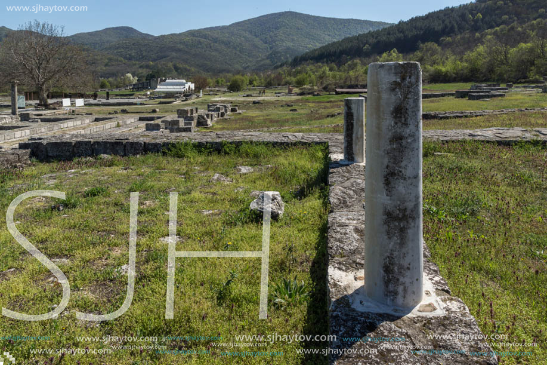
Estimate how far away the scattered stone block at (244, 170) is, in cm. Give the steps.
Edge pixels: (236, 169), (253, 170)
True size ≈ 35.8 cm
Apparent size = √((253 - 236)² + (170 - 169)²) = 17 px
Focal length ≈ 400 px
Depth = focal length × true size / apparent size = 400 × 35.8 / 17 = 842.4 cm
